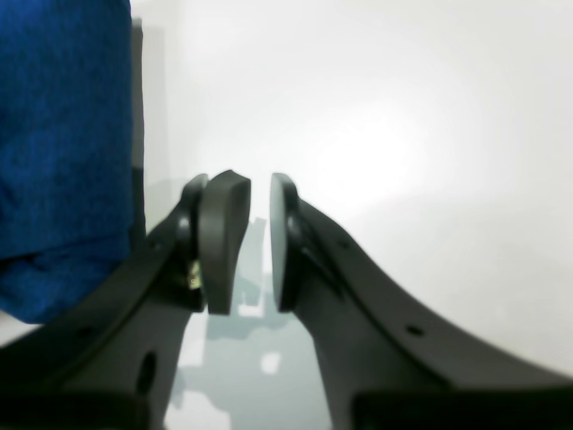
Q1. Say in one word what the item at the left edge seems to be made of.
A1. Fabric

Q2. distance the point at x=34, y=120 and the point at x=406, y=238
A2. 17.5 cm

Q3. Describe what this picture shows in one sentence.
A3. A dark blue piece of folded fabric lies at the left on a plain white surface, with two black gripper fingers reaching in from the bottom.

Q4. Find the distance between the point at x=490, y=226 and the point at x=117, y=365.
A4. 15.5 cm

Q5. The point at x=547, y=355 is how far from the point at x=536, y=222?
A5. 5.8 cm

Q6. Quick one: depth of the point at x=34, y=120?
A6. 13.6 cm

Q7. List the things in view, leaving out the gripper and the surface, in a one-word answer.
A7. Cloth

